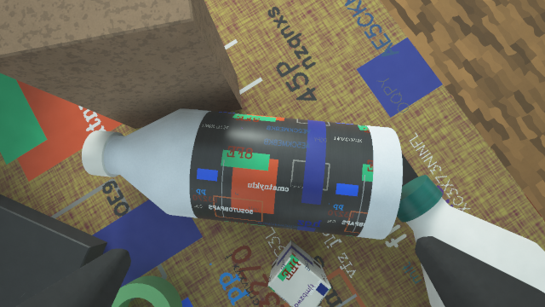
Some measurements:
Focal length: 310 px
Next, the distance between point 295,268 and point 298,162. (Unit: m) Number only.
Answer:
0.059
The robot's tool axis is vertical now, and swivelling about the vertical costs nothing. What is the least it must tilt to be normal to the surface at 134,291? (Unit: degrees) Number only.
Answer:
0
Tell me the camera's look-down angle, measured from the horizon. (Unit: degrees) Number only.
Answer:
82
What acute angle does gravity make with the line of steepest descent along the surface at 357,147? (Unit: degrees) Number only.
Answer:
62
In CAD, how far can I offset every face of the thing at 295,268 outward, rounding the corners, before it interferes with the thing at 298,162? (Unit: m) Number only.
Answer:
0.012
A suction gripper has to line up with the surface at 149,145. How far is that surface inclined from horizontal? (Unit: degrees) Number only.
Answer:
32
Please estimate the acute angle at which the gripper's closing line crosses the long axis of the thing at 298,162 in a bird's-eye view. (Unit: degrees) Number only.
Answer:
8
